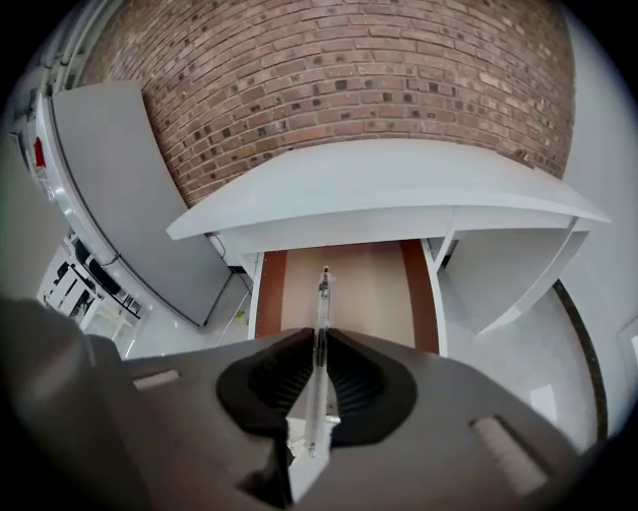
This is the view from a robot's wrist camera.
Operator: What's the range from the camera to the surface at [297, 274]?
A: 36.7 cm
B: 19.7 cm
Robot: A
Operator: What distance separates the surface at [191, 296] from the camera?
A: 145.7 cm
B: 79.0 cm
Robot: B
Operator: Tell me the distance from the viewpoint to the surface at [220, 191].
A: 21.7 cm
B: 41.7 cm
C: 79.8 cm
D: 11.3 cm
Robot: A
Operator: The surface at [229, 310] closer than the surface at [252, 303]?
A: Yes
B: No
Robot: B
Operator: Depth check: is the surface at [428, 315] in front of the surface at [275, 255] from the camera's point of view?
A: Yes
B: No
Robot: A
